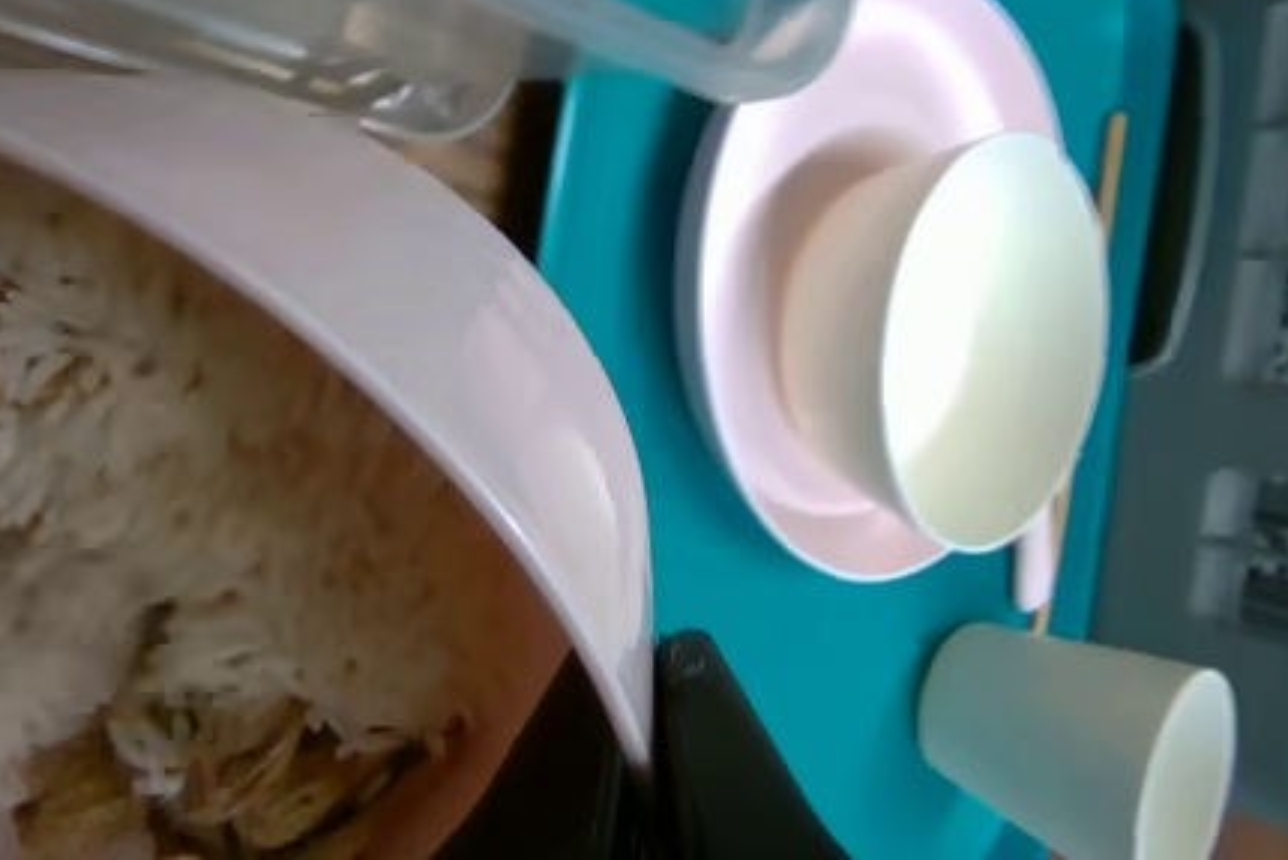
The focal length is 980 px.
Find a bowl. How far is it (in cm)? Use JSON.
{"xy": [307, 217], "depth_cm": 8.4}
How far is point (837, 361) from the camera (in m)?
0.258
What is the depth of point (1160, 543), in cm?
39.8
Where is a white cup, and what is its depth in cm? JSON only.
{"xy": [1079, 729], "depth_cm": 30.4}
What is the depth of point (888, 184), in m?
0.270
